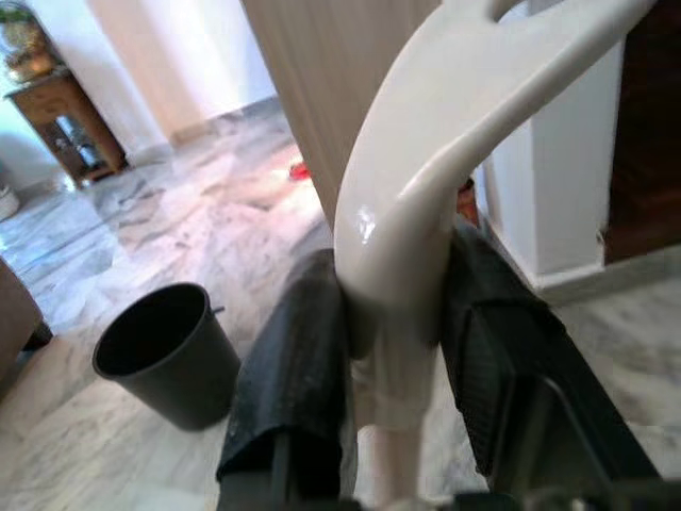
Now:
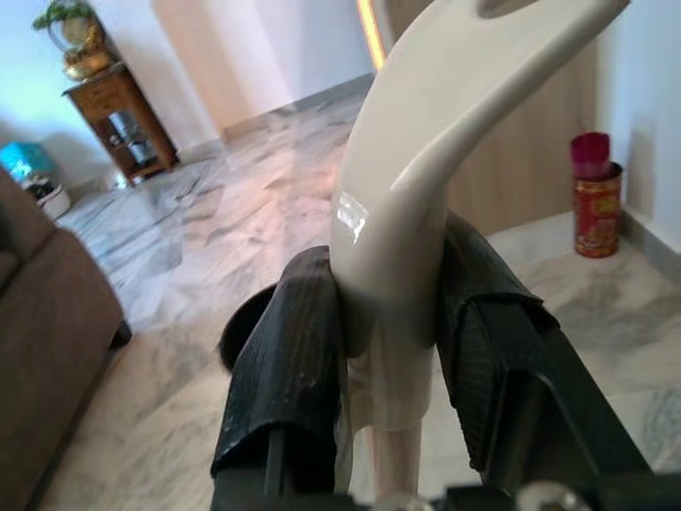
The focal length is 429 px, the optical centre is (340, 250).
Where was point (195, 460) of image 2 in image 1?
[85, 454]
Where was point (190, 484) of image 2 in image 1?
[75, 477]
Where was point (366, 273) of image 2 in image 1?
moved
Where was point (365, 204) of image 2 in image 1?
moved
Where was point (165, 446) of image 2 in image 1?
[61, 442]
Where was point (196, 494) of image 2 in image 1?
[77, 486]
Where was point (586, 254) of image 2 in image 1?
hidden
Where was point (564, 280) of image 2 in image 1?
hidden
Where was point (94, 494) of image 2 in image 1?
out of view
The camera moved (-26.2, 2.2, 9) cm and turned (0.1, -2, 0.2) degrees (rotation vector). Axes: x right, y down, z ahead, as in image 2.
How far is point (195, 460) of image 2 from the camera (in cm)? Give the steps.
Same point in image 1: (85, 454)
Lens distortion: small
Without the rotation = (85, 454) rotated by (-0.1, 2, -0.2) degrees = (105, 452)
Shift in x = 105 - 195 = -90 px
Pixels from centre = 105 - 340 = -235 px
Depth = (focal length * move right - pixels from centre * move ahead) / shift = (429 * (-26.2) - (-235) * 9) / (-90) = (-11239.8 - (-2115)) / (-90) = -9124.8 / (-90) = 101.4 cm
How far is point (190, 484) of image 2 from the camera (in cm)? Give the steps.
Same point in image 1: (75, 477)
Lens distortion: small
Without the rotation = (75, 477) rotated by (-0.1, 2, -0.2) degrees = (96, 474)
Shift in x = 96 - 190 = -94 px
Pixels from centre = 96 - 340 = -244 px
Depth = (focal length * move right - pixels from centre * move ahead) / shift = (429 * (-26.2) - (-244) * 9) / (-94) = (-11239.8 - (-2196)) / (-94) = -9043.8 / (-94) = 96.2 cm
